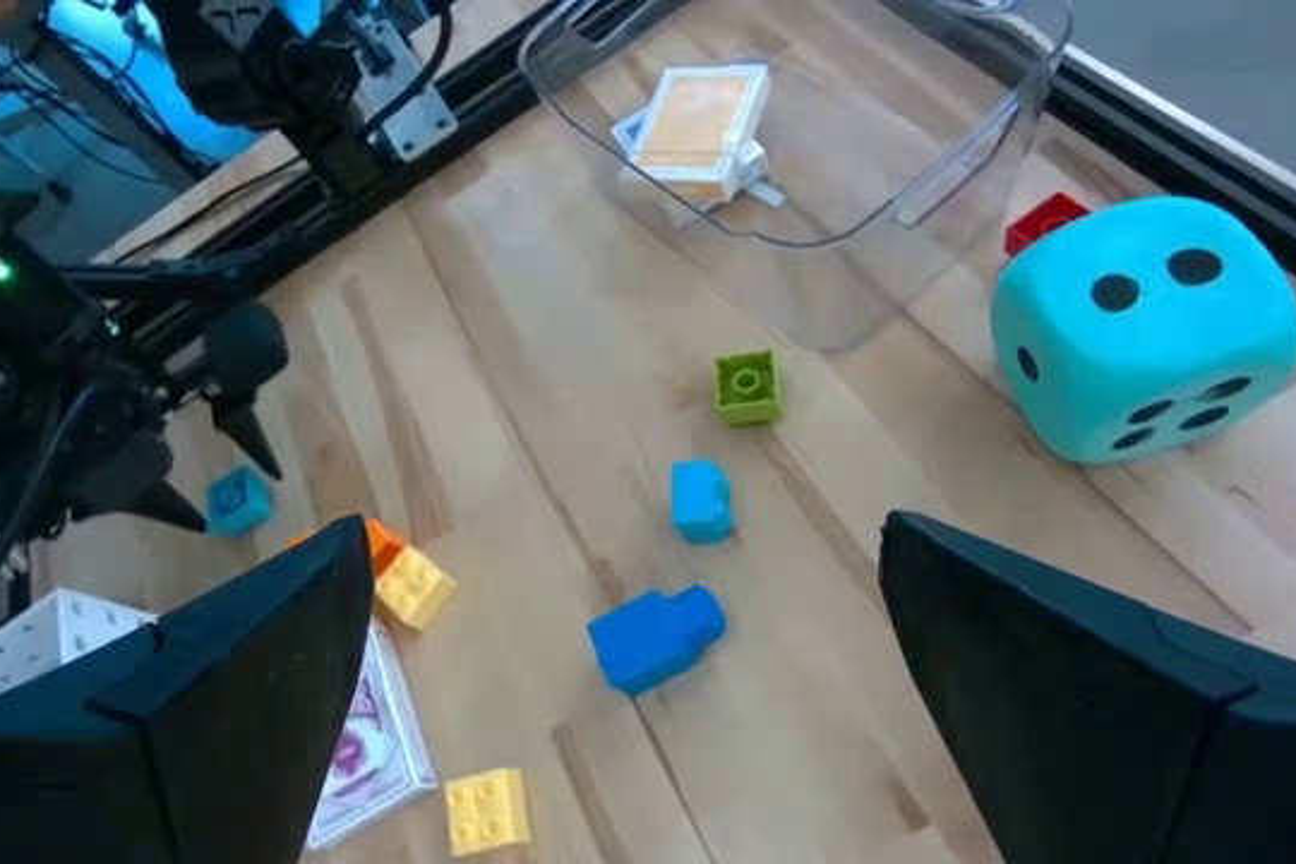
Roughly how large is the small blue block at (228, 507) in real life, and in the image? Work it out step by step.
Actual span ≈ 4.1 cm
Edge pixels: (210, 518), (264, 487)
Apparent span = √((264 − 210)² + (518 − 487)²) = 62 px
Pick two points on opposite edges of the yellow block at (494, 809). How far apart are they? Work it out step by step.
Actual span ≈ 3.6 cm
Edge pixels: (448, 817), (527, 804)
Apparent span = √((527 − 448)² + (817 − 804)²) = 80 px
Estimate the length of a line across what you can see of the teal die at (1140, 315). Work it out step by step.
Actual span ≈ 10.2 cm
Edge pixels: (1095, 212), (1195, 438)
Apparent span = √((1195 − 1095)² + (438 − 212)²) = 247 px
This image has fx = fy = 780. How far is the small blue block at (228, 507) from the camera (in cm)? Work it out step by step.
Distance from the camera = focal length × actual span / apparent span = 780 × 4.1 / 62 = 51.6 cm
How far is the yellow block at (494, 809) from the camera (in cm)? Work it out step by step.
Distance from the camera = focal length × actual span / apparent span = 780 × 3.6 / 80 = 35.1 cm
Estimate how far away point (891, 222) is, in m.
0.333
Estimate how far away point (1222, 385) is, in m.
0.287
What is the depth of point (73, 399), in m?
0.385
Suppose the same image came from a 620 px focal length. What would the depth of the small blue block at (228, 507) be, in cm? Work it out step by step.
Distance from the camera = focal length × actual span / apparent span = 620 × 4.1 / 62 = 41.0 cm
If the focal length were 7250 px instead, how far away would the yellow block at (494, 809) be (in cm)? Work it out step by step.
Distance from the camera = focal length × actual span / apparent span = 7250 × 3.6 / 80 = 326.2 cm
